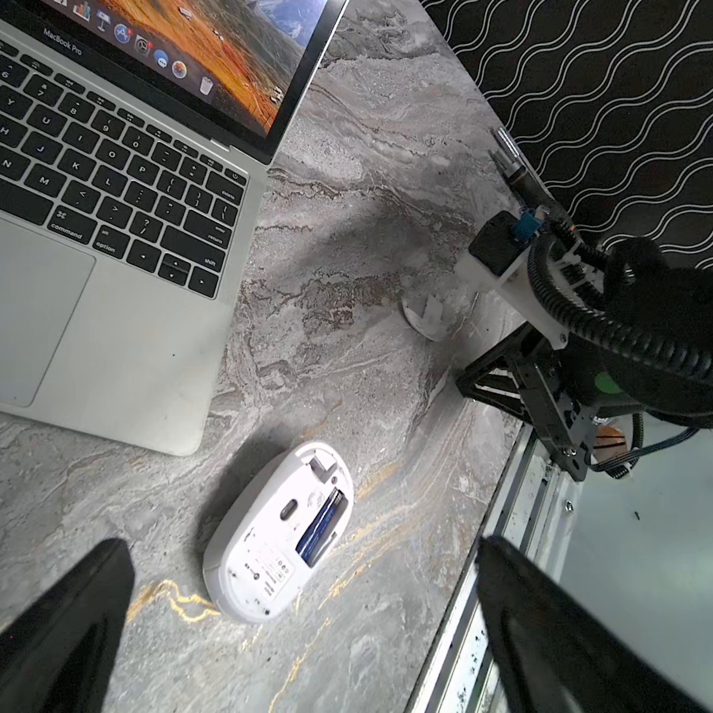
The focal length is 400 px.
Query: How wide is the white wireless mouse from the gripper's point of view?
Result: 59 millimeters or so.
Query: Depth estimate for the white wireless mouse, please.
Result: That's 214 millimeters.
